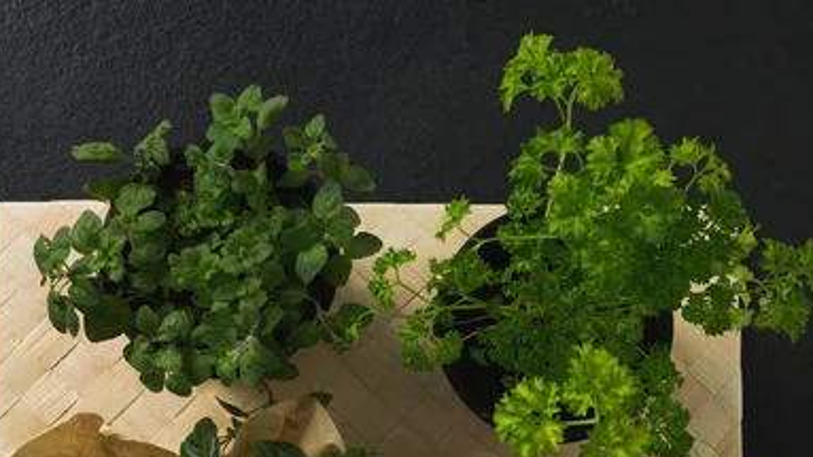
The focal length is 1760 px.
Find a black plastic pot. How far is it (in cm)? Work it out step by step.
Location: (495, 377)
Opposite edges: (436, 330), (669, 343)
Size in pixels = sqrt((669 - 436)^2 + (343 - 330)^2) = 233 px
True size ≈ 12.3 cm
Depth = focal length * true size / size in pixels = 1760 * 12.3 / 233 = 92.9 cm
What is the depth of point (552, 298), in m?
0.849
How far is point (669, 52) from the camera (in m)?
1.163
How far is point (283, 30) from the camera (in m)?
1.155
